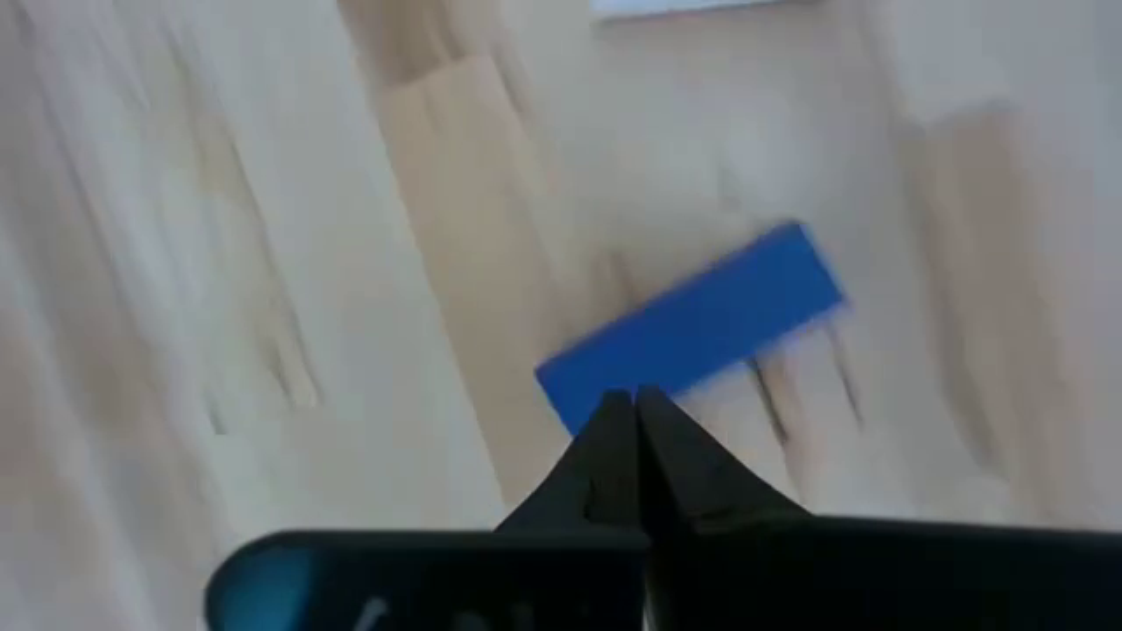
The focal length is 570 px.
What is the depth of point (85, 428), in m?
0.183
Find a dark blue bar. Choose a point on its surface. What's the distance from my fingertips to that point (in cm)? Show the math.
Where the fingertips would meet: at (621, 415), depth ~ 10.9 cm
Dark blue bar: at (689, 326), depth ~ 14.0 cm
Ahead = object depth - fingertip depth = 14.0 - 10.9 = 3.1 cm
Right of the fingertips ~ 2.0 cm
Down from the fingertips ~ -1.7 cm
Total distance = sqrt(ahead**2 + right**2 + down**2) = sqrt(3.1**2 + 2.0**2 + (-1.7)**2) = 4.1 cm
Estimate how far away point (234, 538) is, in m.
0.179
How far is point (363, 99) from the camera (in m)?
0.160
